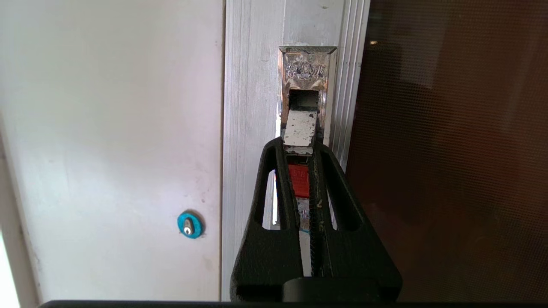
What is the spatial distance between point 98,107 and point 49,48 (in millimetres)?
123

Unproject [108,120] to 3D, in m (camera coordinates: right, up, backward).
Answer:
(-0.272, 0.055, -0.449)

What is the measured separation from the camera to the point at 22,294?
2.048ft

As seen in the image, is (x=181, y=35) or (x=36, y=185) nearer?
(x=181, y=35)

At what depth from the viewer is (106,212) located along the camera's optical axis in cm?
49.9

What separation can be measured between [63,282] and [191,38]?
0.588 meters

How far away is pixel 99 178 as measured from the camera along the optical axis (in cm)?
48.4

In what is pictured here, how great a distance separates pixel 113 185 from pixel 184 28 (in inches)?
11.62

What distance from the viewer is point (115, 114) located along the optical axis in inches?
17.42

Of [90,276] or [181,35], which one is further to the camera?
[90,276]

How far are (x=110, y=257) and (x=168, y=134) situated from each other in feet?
0.957

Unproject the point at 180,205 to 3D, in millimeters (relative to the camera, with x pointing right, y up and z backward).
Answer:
(-155, -83, -451)

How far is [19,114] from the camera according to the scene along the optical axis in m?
0.499

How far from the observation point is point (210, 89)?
1.266 feet

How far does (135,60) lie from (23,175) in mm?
360

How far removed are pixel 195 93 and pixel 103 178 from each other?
244 mm

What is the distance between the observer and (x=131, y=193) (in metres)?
0.472

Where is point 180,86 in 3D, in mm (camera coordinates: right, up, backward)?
(-138, 98, -399)

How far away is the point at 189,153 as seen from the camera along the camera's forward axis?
0.422 m

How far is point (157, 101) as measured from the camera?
0.415 meters
